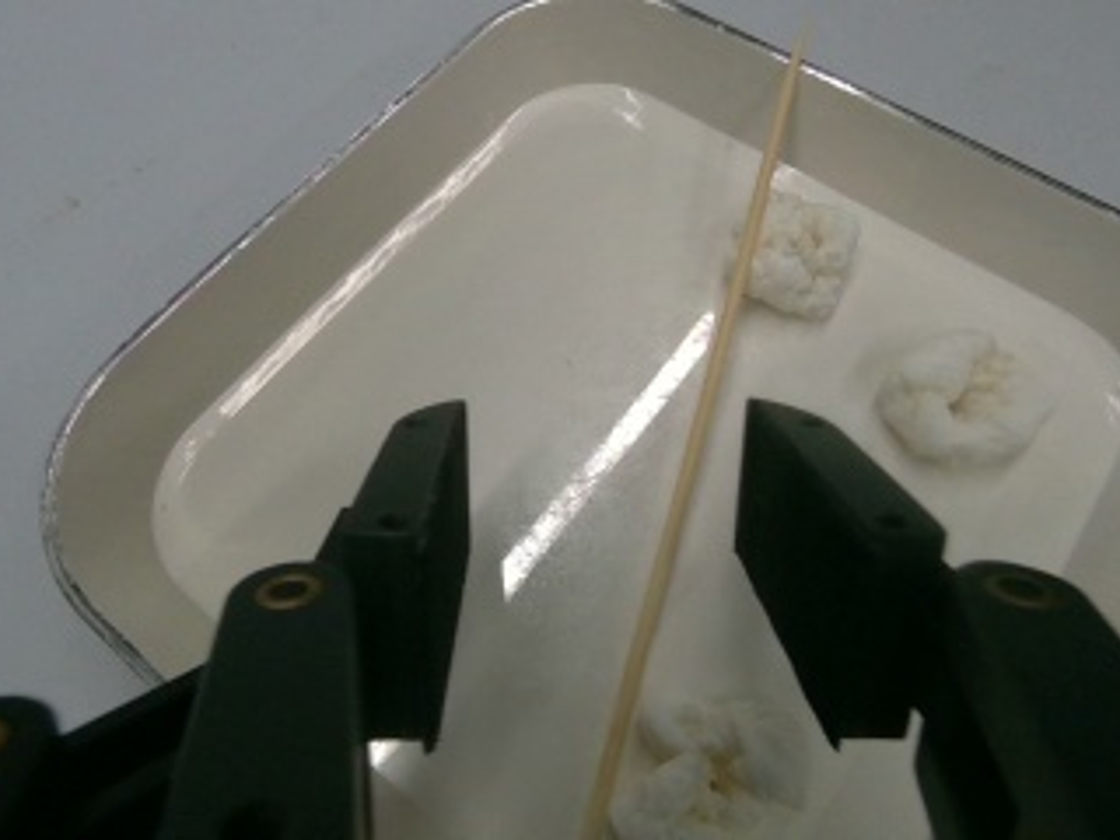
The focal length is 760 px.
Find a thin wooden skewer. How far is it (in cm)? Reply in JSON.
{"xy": [663, 572], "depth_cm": 12.1}
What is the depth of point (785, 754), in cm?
10.0
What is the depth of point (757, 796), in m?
0.098
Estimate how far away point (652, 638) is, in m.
0.117
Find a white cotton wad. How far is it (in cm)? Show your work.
Position in the image: (964, 407)
Edges: (911, 353), (1013, 454)
Size in pixels = √((1013 - 911)² + (454 - 353)²) = 144 px
Real size ≈ 2.2 cm
Distance from the camera = focal length × real size / size in pixels = 760 × 2.2 / 144 = 11.6 cm
